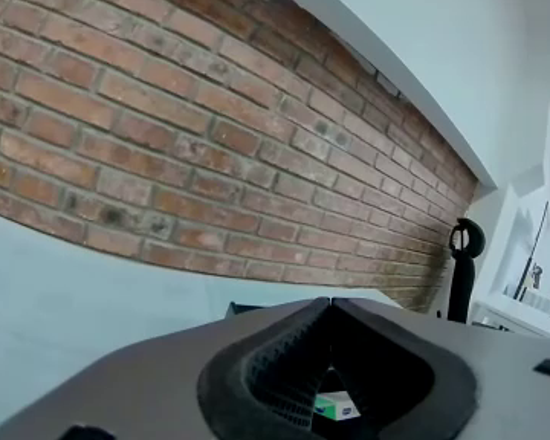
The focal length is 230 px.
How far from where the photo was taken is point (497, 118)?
700 millimetres

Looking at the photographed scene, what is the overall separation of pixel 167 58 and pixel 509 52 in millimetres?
1570

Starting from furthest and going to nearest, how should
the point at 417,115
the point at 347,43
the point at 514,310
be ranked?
1. the point at 514,310
2. the point at 417,115
3. the point at 347,43

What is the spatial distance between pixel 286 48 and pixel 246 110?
0.588 ft

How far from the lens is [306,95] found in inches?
19.90

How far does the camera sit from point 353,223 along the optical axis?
0.69 meters

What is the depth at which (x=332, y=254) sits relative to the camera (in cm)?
69.6

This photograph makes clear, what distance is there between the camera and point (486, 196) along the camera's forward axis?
36.88 inches

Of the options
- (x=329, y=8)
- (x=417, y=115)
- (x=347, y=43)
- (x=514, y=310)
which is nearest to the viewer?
(x=329, y=8)

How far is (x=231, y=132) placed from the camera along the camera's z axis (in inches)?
18.82

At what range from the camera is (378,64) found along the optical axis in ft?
1.56

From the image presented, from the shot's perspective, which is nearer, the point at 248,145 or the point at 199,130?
the point at 199,130

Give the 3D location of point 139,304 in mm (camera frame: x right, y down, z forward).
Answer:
(-231, 145, 378)

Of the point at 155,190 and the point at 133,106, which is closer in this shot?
the point at 133,106

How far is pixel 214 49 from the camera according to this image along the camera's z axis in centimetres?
40.3

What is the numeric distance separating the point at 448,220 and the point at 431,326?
119.6 cm

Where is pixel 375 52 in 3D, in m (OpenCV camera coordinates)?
(0.229, -0.408, 0.433)

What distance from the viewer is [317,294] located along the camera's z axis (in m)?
0.66

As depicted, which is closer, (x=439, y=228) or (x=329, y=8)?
(x=329, y=8)

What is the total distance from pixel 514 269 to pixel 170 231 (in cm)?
323.0

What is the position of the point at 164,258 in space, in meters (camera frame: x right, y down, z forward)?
(-0.244, 0.088, 0.509)

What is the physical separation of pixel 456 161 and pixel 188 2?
1170mm

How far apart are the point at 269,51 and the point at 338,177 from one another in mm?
373
